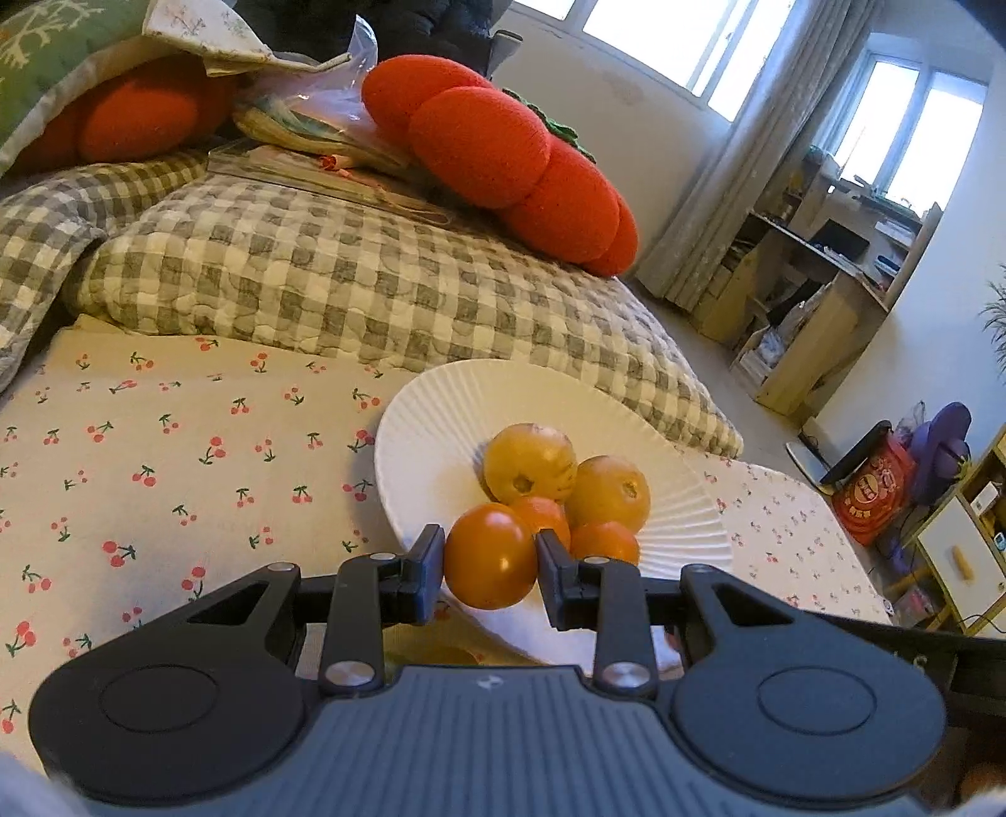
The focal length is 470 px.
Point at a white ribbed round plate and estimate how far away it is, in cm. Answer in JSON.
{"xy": [438, 423], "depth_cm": 25.2}
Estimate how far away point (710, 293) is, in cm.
217.1
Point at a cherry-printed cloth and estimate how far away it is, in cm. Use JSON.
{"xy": [162, 469], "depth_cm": 19.4}
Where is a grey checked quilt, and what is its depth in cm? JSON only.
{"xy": [243, 259], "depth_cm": 26.0}
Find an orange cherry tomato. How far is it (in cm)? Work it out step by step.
Pixel: (490, 560)
Edge pixels: (490, 503), (490, 609)
Apparent size = 609 - 503 = 106 px
True size ≈ 3.4 cm
Depth = focal length * true size / apparent size = 470 * 3.4 / 106 = 15.1 cm
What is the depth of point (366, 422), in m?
0.28
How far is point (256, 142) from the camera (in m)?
0.39
